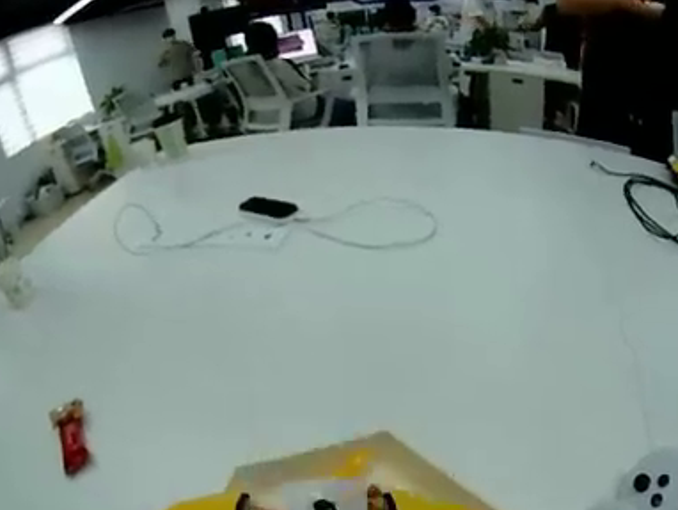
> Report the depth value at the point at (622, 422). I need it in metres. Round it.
Estimated at 0.24 m.
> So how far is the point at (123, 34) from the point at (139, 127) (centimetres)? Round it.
Just about 284 cm.
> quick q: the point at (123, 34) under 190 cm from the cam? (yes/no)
No.
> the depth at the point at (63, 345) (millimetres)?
The point at (63, 345) sits about 415 mm away.
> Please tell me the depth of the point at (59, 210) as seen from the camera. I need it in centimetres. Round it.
353 cm.
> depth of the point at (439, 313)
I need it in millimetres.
Looks like 380 mm.
